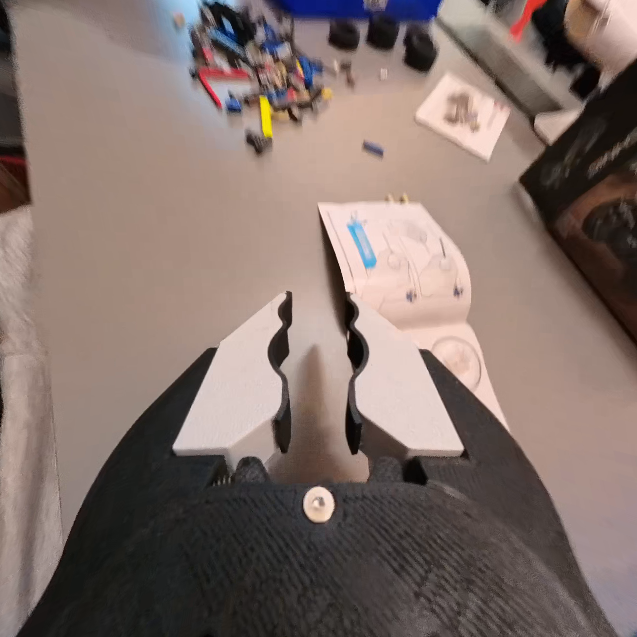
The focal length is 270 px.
What's the distance from my viewpoint to the surface at (80, 197)? No need to be exact. Reply in plain English.
The distance from the camera to the surface at (80, 197) is 20 centimeters.
Give me the depth of the surface at (35, 151). No need to be exact. Reply in plain English.
The surface at (35, 151) appears at a camera distance of 20 centimeters.
Distance from camera to the surface at (462, 20) minus distance to the surface at (471, 107): what is it? No need to be exact. Reply in plain English.
The surface at (462, 20) is farther from the camera than the surface at (471, 107) by 13 centimeters.
How much further away from here is the surface at (555, 304) than the surface at (265, 256)? No need to be exact. Reply in plain English.
How much farther the surface at (555, 304) is than the surface at (265, 256) from the camera: 4 centimeters.
How far into the scene is the surface at (103, 113), counting from the camera? No need to be exact. Reply in plain English.
The surface at (103, 113) sits 23 centimeters from the camera.
dist the surface at (462, 20) to the surface at (35, 151)? No need to be exact. Reply in plain English.
In the real scene, the surface at (462, 20) and the surface at (35, 151) are separated by 70 centimeters, point to point.
